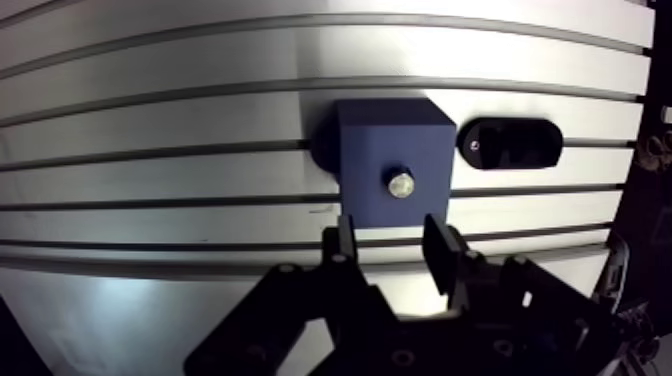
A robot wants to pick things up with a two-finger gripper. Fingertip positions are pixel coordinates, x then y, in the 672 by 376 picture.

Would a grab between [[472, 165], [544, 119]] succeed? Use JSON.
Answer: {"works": false, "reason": "slips"}

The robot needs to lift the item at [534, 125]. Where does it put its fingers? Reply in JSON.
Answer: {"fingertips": [[496, 101], [519, 179]]}

